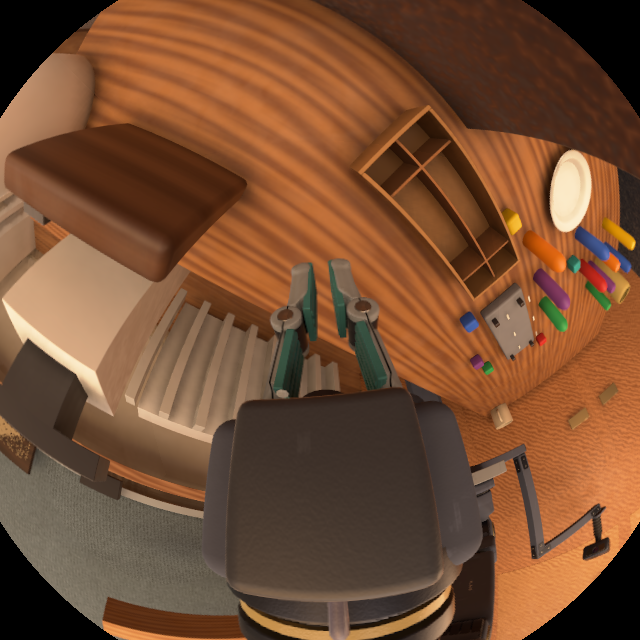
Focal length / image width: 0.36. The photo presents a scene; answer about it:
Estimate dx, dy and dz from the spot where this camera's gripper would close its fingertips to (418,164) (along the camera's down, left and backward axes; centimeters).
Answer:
(-11.5, -8.2, -1.6)

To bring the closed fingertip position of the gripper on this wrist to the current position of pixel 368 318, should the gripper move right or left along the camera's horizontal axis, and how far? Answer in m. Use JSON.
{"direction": "right", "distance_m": 0.019}

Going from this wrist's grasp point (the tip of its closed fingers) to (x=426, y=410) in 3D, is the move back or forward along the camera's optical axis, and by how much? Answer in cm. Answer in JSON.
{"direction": "back", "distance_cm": 8.3}

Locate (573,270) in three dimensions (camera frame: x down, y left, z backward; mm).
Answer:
(-97, -495, -236)

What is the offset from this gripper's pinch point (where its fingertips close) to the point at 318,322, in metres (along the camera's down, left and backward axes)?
(0.022, 0.004, -0.204)

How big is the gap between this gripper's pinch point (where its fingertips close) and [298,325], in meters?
0.041

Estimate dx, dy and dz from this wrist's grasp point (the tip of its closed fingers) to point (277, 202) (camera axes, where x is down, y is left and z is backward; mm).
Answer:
(-106, 47, -80)

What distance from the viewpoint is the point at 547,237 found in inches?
8.81

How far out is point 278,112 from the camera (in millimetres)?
148

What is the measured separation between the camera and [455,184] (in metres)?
0.192

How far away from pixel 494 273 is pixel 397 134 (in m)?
0.215

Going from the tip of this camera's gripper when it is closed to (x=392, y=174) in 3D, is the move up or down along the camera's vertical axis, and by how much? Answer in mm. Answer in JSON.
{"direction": "up", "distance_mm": 129}

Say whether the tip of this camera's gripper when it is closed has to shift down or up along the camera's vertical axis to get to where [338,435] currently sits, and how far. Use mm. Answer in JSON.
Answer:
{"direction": "down", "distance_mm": 35}

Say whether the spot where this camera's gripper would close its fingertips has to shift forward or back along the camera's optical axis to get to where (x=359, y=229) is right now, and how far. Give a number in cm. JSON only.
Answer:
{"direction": "forward", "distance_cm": 10.5}

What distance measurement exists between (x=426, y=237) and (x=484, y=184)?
0.280 feet

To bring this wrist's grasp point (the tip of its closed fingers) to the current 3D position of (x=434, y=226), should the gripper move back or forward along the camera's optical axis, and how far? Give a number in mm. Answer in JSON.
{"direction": "forward", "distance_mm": 96}

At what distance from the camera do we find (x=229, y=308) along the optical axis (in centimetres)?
124.4

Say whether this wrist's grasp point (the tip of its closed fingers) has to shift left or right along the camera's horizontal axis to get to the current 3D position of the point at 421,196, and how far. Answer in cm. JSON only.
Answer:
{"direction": "right", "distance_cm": 10.9}

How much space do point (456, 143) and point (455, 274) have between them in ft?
0.469

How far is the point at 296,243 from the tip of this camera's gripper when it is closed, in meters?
0.138
